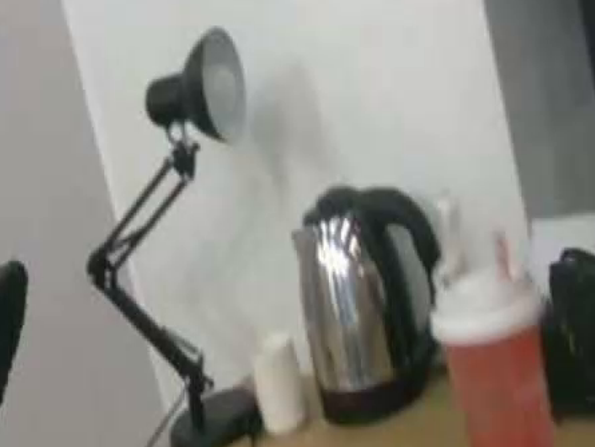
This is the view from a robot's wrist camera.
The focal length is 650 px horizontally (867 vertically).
- Would a 2.5 cm slot accommodate the white lid near x=484, y=305 widthwise? Write 1 for yes and 0 for no.
- 0
- Along the viewing direction, how far away is the white lid near x=484, y=305?
- 51.3 cm
